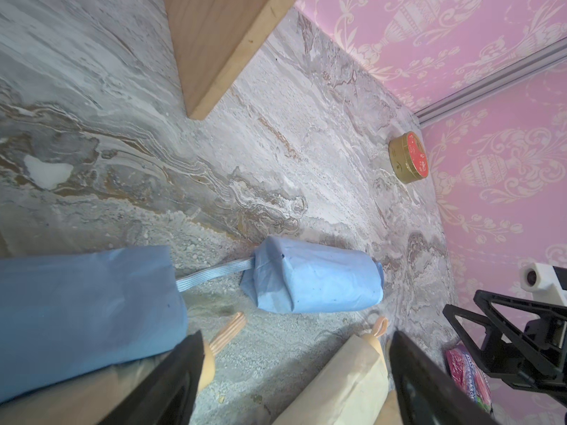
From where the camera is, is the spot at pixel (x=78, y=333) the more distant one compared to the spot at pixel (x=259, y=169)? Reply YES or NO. NO
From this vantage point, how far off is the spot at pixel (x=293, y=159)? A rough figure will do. Approx. 30 cm
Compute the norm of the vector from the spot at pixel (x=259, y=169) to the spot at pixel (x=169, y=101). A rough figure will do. Approx. 10 cm
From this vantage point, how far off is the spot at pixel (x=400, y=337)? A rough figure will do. Approx. 9 cm
